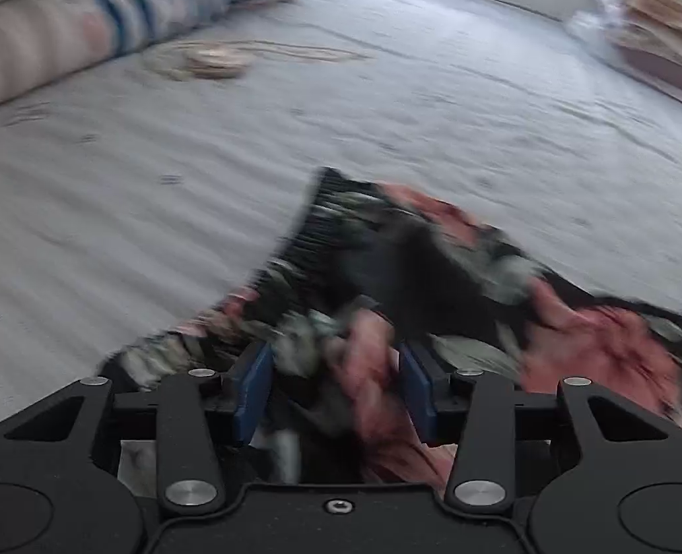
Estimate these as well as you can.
What's the range from the camera to pixel x=545, y=377 in inches? Pixel x=545, y=377 sits about 7.8 inches away.
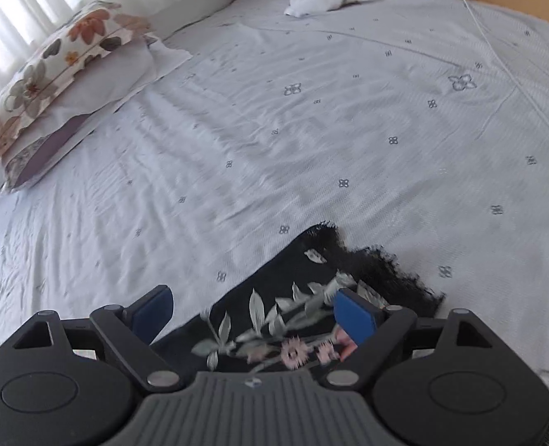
What's the range from the camera to pixel x=213, y=198 in inches? Pixel x=213, y=198 sits about 15.3 inches away.
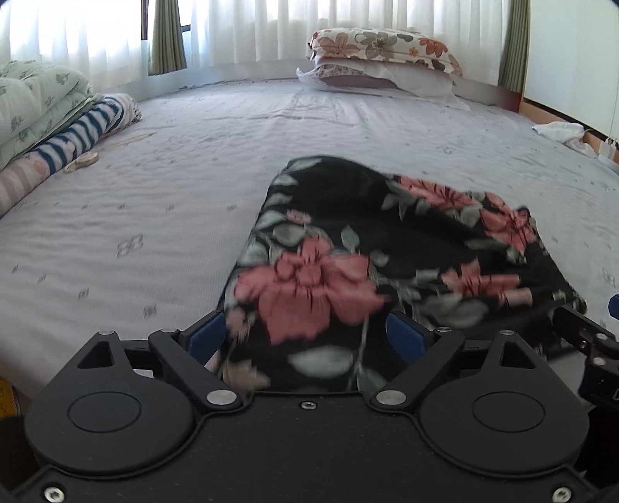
What's the range from the camera to pixel x=377, y=76 in inches? Pixel x=377, y=76 sits about 43.2 inches away.
